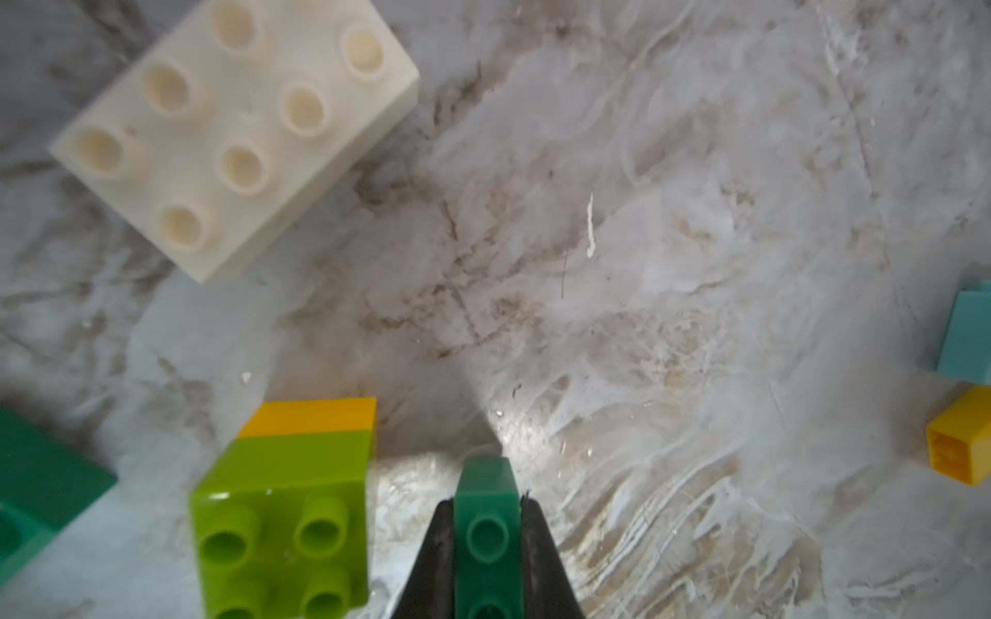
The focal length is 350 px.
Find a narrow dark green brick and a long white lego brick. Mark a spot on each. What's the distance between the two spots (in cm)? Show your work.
Narrow dark green brick: at (486, 499), depth ≈ 8.4 cm
Long white lego brick: at (259, 99), depth ≈ 6.9 cm
Gap across the image ≈ 9.3 cm
Depth gap = 8.4 - 6.9 = 1.5 cm
Total distance = sqrt(gap across the image^2 + depth gap^2) = sqrt(9.3^2 + 1.5^2) = 9.4 cm
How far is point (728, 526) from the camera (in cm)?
15.8
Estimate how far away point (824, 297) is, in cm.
14.3
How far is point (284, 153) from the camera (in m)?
0.072
